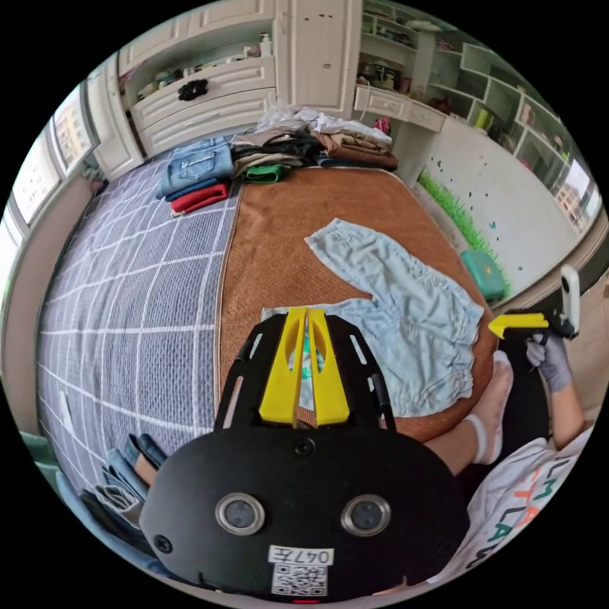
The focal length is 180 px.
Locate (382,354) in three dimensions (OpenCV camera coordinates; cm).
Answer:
(19.4, 11.5, 41.9)

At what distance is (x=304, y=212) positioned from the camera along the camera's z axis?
674mm

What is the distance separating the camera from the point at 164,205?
2.436 ft

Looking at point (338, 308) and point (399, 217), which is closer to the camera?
point (338, 308)

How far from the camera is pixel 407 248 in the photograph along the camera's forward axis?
592 mm

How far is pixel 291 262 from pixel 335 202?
0.40m

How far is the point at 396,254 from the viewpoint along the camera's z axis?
21.84 inches

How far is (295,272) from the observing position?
1.783 feet

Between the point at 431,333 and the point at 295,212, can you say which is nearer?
the point at 431,333

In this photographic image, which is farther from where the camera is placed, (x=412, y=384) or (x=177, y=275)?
(x=177, y=275)

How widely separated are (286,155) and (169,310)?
0.94 m

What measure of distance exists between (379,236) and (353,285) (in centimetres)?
24.1

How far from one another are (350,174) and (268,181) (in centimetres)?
46.5

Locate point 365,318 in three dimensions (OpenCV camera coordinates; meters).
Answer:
(0.157, 0.025, 0.461)

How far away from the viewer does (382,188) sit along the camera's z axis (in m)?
0.78

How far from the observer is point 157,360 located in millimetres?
408

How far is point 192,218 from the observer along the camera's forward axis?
2.220 feet

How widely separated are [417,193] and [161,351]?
3165 millimetres

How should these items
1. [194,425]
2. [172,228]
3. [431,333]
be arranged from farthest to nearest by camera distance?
[172,228] > [431,333] > [194,425]

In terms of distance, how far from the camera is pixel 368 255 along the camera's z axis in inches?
21.49

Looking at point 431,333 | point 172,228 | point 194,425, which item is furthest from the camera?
point 172,228

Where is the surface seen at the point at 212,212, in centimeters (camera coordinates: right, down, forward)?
(-43.5, -45.2, 68.8)

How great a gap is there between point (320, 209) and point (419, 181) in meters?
2.43
